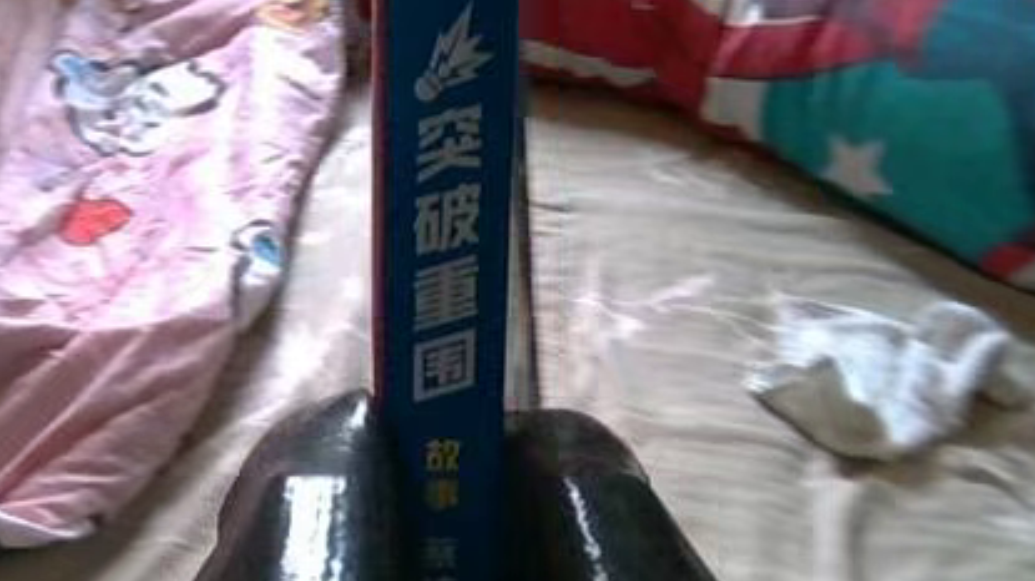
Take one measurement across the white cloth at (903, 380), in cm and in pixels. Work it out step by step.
Real span ~ 18.8 cm
Endpoints: (751, 376), (1021, 384)
Span in pixels = sqrt((1021 - 751)**2 + (384 - 376)**2) = 270 px
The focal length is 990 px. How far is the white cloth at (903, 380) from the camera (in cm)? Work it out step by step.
Distance = focal length * real span / span in pixels = 990 * 18.8 / 270 = 68.9 cm
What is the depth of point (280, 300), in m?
0.74
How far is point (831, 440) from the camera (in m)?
0.65
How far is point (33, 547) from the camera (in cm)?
54.6
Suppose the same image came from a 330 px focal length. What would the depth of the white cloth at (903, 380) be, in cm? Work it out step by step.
Distance = focal length * real span / span in pixels = 330 * 18.8 / 270 = 23.0 cm
